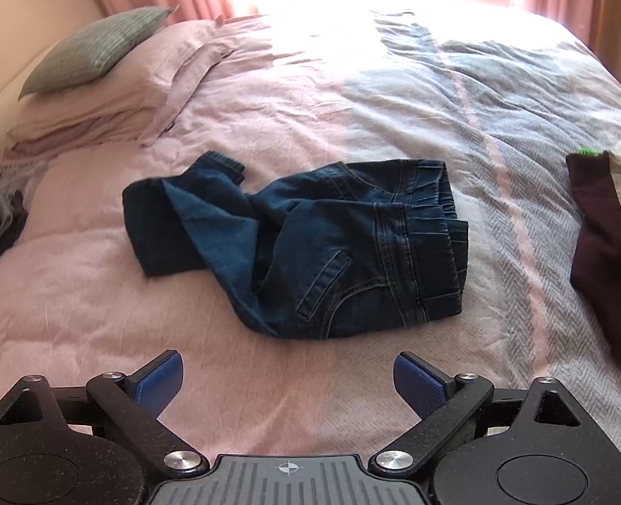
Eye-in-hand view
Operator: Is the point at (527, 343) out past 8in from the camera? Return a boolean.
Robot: true
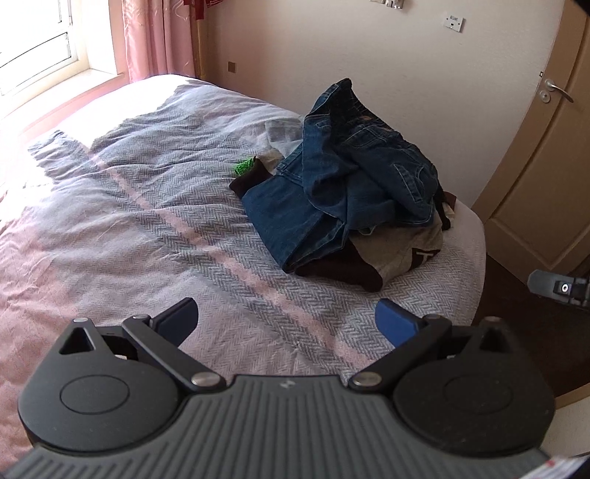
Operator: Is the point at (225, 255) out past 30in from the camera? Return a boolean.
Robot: false
